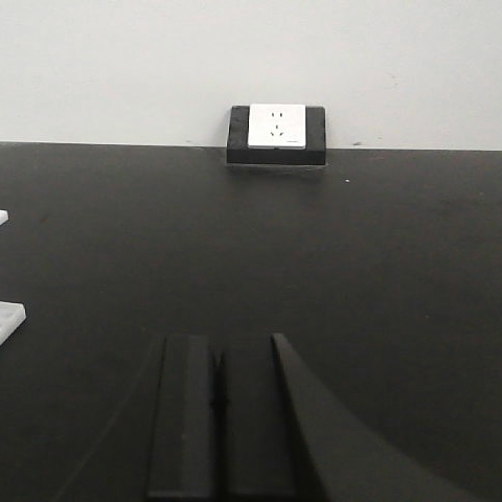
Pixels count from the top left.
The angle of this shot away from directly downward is 62°.
